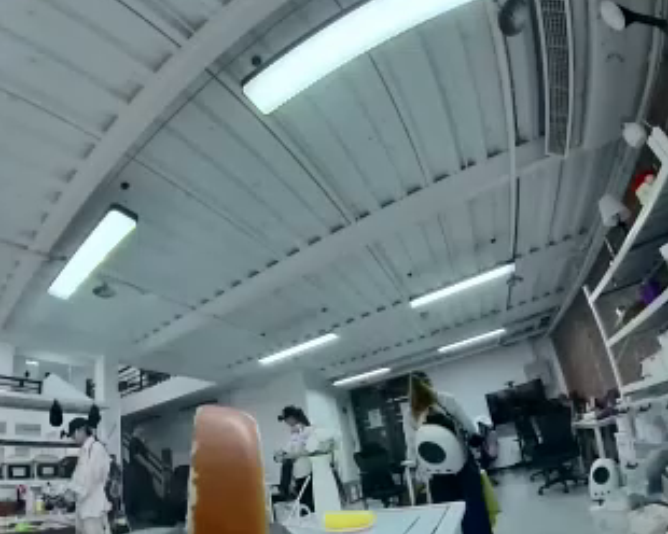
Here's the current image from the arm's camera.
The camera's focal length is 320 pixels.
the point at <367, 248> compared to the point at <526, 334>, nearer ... The point at <367, 248>
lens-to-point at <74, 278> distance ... 6.6ft
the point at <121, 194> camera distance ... 6.8ft
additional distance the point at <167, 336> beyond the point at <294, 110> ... 5.5ft
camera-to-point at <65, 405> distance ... 7.7ft
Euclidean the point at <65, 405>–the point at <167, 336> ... 5.2ft
